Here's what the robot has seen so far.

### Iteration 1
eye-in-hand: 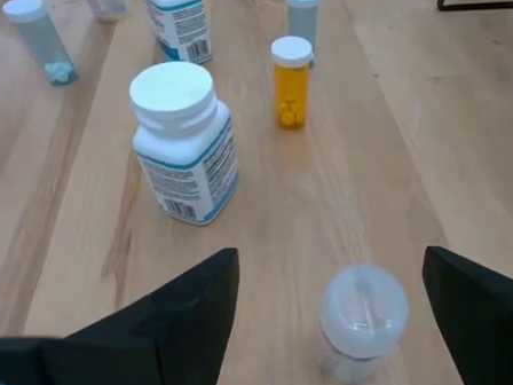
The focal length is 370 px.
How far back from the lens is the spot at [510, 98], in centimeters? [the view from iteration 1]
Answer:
28.6

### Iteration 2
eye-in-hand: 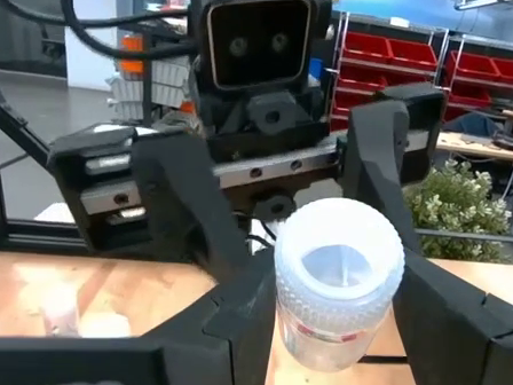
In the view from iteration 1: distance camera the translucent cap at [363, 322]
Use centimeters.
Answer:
13.3
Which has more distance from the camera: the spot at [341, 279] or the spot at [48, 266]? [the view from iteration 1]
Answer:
spot at [48, 266]
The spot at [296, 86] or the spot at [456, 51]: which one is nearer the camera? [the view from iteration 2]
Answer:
spot at [296, 86]
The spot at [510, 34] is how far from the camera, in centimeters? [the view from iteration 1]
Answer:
34.5
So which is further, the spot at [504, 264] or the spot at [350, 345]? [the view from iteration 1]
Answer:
spot at [504, 264]
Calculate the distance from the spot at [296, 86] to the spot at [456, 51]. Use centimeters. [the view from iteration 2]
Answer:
464.4
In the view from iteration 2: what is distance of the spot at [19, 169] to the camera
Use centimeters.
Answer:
320.6
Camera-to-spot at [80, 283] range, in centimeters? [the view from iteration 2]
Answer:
54.2
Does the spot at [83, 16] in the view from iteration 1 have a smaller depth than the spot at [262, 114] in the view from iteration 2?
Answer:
no
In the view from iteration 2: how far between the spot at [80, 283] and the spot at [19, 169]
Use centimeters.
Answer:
315.6
